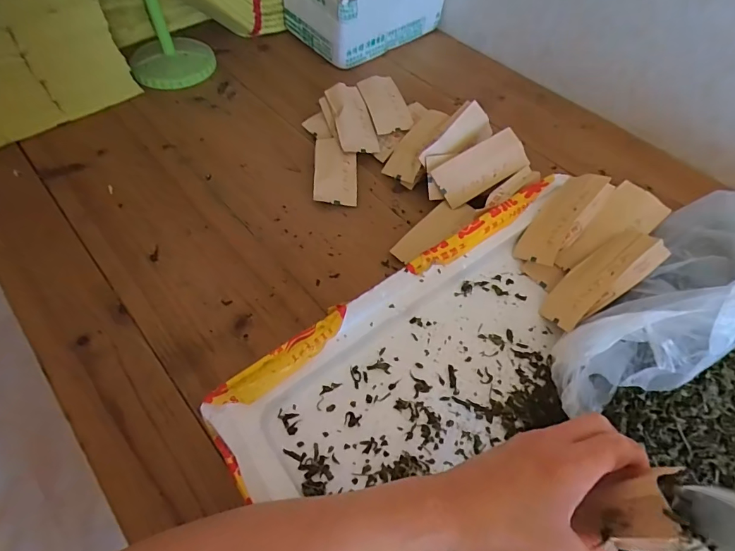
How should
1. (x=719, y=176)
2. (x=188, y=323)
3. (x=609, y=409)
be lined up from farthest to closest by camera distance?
(x=719, y=176), (x=188, y=323), (x=609, y=409)

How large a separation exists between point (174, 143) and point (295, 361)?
39.5 centimetres

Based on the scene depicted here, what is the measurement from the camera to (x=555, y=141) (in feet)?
1.96

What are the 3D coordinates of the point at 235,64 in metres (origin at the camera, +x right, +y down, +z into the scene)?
(-0.216, -0.347, 0.695)

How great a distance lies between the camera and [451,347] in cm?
39.8

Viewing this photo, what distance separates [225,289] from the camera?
0.45 meters

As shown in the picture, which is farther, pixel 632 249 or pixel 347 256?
pixel 347 256

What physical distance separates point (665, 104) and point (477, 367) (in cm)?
45.9

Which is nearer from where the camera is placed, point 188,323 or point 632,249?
point 632,249

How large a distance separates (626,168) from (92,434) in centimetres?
68.6

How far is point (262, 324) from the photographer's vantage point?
42.9 cm

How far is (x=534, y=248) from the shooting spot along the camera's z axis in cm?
43.7

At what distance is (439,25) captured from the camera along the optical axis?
0.76 m

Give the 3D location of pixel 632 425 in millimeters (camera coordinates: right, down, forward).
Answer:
(192, 109, 306)

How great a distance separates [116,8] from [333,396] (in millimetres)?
718

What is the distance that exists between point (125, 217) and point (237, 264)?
0.522ft

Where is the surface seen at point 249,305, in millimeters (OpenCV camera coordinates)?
(-123, 31, 439)

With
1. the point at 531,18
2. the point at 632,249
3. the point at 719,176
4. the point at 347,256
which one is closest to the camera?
the point at 632,249

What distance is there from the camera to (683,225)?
15.76 inches

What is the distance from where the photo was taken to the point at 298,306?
0.45m

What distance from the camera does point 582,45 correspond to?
610mm

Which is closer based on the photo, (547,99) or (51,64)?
(51,64)

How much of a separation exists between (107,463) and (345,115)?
0.47 meters
